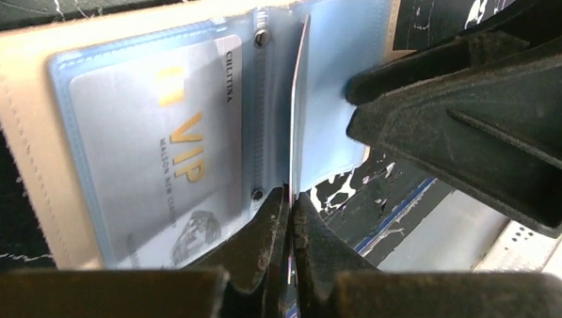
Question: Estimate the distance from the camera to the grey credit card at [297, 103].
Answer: About 15.6 cm

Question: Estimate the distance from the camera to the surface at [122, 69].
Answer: About 11.0 cm

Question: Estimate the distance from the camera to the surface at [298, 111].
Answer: About 16.2 cm

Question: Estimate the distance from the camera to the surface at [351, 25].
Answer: About 16.5 cm

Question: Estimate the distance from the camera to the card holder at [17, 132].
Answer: About 10.1 cm

